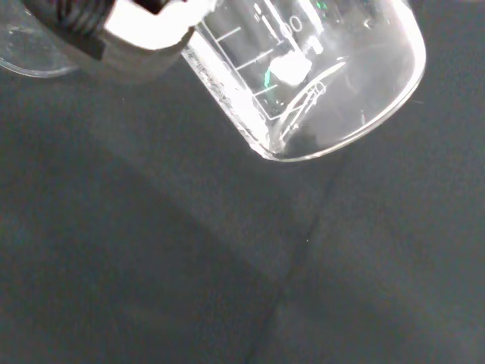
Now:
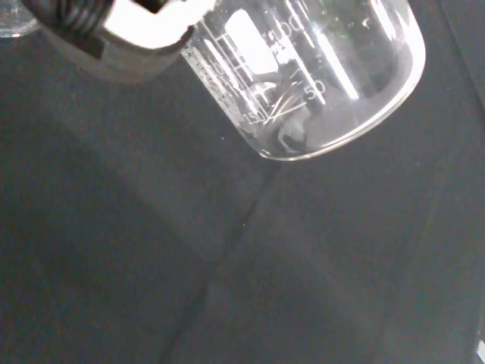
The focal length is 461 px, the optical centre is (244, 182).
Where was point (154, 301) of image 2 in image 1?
[222, 324]
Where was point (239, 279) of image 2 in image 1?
[310, 298]
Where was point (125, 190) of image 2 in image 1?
[180, 212]
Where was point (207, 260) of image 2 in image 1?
[272, 279]
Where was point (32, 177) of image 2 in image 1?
[90, 206]
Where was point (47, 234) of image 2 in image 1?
[108, 260]
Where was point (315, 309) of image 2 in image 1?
[403, 328]
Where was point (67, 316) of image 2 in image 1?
[134, 342]
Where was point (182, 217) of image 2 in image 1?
[240, 235]
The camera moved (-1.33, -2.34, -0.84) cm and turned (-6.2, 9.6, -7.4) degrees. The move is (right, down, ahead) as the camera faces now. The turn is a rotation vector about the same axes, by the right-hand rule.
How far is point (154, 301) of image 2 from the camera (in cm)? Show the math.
In image 1: (222, 324)
Lens distortion: small
Corrected for the turn = (222, 324) rotated by (6.2, -9.6, 7.4) degrees = (130, 265)
Disparity in y = 265 - 301 = -36 px
Pixels from centre = 265 - 182 = 83 px
Depth = (focal length * move down - pixels from centre * move ahead) / disparity = (461 * (-2.34) - 83 * (-0.84)) / (-36) = (-1078.74 - (-69.72)) / (-36) = -1009.02 / (-36) = 28.0 cm
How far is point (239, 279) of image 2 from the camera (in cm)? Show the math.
In image 1: (310, 298)
Lens distortion: small
Corrected for the turn = (310, 298) rotated by (6.2, -9.6, 7.4) degrees = (220, 248)
Disparity in y = 248 - 279 = -31 px
Pixels from centre = 248 - 182 = 66 px
Depth = (focal length * move down - pixels from centre * move ahead) / disparity = (461 * (-2.34) - 66 * (-0.84)) / (-31) = (-1078.74 - (-55.44)) / (-31) = -1023.3 / (-31) = 33.0 cm
